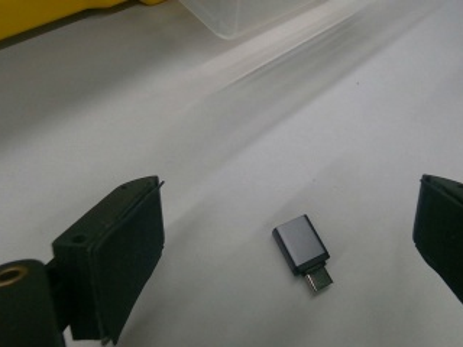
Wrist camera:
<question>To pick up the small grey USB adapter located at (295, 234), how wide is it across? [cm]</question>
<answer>Approximately 1.5 centimetres.</answer>
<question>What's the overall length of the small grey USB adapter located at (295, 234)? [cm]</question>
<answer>Approximately 2.6 centimetres.</answer>
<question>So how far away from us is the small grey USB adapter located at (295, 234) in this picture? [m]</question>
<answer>Approximately 0.116 metres.</answer>
